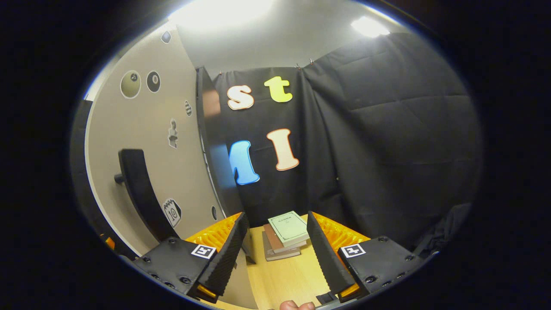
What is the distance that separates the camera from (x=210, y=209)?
309mm

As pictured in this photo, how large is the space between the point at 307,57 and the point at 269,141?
1.144m

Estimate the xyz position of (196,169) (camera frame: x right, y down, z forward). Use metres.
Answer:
(-0.195, 0.032, 0.293)

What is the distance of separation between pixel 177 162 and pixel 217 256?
23.2cm

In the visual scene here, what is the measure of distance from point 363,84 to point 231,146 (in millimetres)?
948

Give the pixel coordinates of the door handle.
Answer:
(140, 193)

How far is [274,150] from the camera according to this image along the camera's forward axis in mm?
924

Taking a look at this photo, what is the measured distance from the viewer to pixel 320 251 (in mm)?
84

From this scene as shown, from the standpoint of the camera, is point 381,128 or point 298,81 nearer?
point 381,128

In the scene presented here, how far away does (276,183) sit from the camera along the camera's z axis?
0.920 meters

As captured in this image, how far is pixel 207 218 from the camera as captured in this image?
10.80 inches

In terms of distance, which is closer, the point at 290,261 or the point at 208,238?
the point at 208,238

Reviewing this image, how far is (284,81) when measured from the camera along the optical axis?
0.982m

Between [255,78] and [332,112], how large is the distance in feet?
2.187

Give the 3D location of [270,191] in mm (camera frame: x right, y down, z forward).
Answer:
(-42, 253, 905)

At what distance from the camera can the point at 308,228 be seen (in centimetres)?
13.2

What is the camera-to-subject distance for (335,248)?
0.236ft

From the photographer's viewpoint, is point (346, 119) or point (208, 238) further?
point (346, 119)
